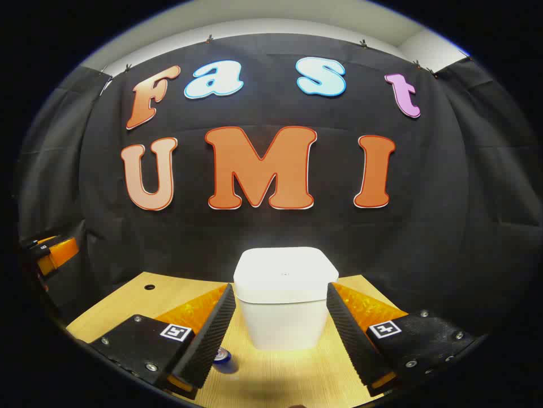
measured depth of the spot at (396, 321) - 2 in
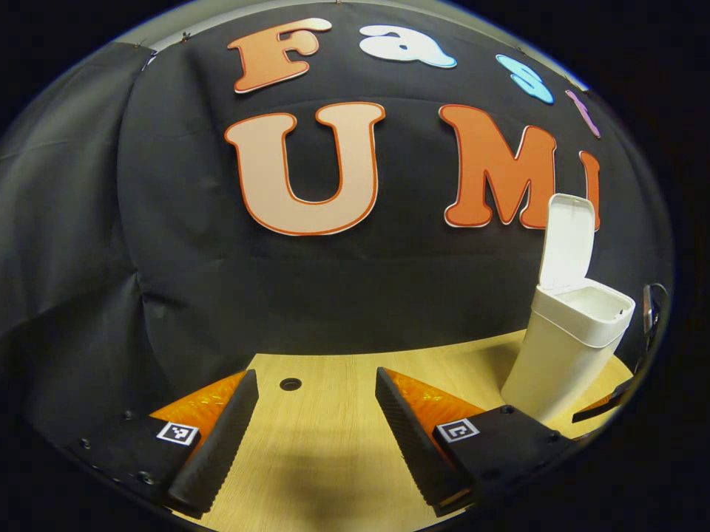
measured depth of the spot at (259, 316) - 22 in
